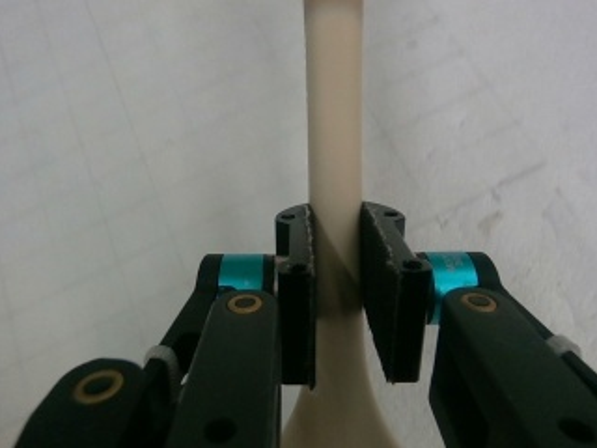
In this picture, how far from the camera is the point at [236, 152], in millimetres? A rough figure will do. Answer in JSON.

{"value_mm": 169}

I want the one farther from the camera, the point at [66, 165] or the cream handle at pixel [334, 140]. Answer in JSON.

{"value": "point at [66, 165]"}

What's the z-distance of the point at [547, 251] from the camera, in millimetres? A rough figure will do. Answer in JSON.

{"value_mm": 146}

